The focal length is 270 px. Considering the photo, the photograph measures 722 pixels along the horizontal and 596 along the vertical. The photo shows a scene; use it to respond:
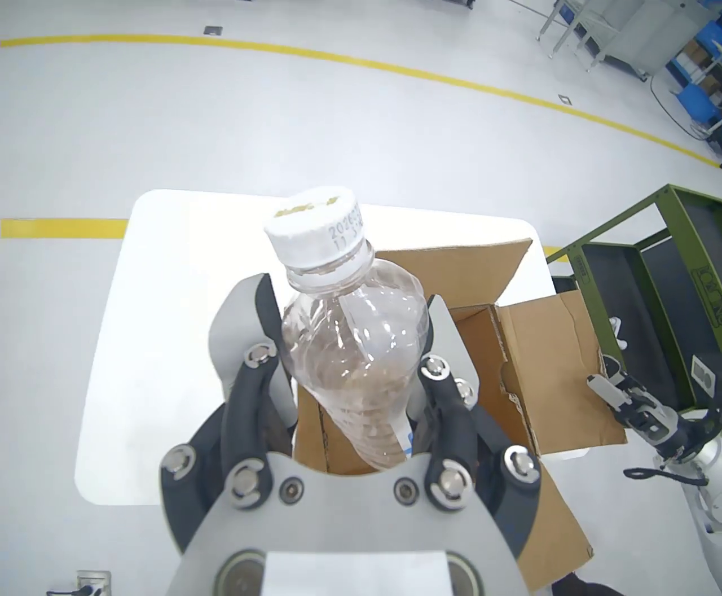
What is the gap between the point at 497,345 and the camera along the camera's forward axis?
42.5 centimetres

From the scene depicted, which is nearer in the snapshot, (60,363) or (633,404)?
(633,404)

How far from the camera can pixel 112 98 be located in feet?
4.387

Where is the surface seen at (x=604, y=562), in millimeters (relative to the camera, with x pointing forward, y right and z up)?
(1033, 1138, -1182)

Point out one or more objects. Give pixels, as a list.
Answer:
- water bottle (353,343)

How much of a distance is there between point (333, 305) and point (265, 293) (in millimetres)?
36

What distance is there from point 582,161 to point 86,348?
320.6 cm

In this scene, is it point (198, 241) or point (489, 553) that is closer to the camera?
point (489, 553)

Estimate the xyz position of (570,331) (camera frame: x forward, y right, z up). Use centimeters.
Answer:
(42.0, 35.3, -4.9)

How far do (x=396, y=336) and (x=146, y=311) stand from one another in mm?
545

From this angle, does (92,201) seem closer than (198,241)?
No

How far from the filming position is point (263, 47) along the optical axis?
1.682 metres

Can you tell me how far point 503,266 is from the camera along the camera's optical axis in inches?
14.03

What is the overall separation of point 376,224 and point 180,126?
1.409 meters

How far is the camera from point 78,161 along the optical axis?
118.5 cm

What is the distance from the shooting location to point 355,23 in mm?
1972

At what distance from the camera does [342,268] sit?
0.323 feet

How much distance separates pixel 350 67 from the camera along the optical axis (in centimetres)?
177.2
